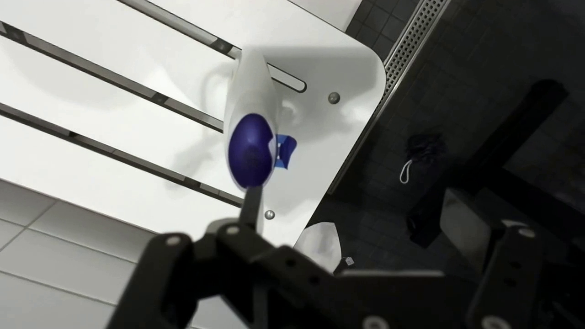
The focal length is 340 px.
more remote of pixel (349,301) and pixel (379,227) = pixel (379,227)
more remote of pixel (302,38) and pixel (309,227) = pixel (309,227)
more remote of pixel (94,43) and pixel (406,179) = pixel (406,179)
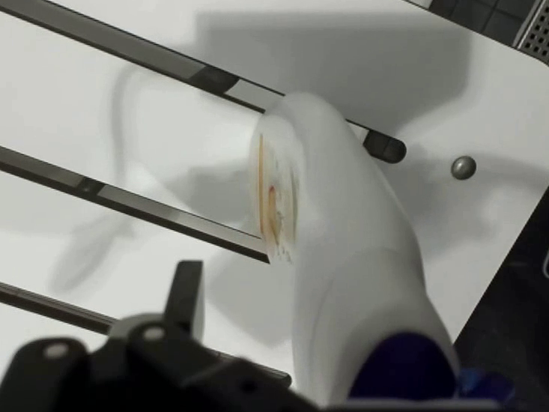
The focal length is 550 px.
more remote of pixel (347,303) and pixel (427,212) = pixel (427,212)
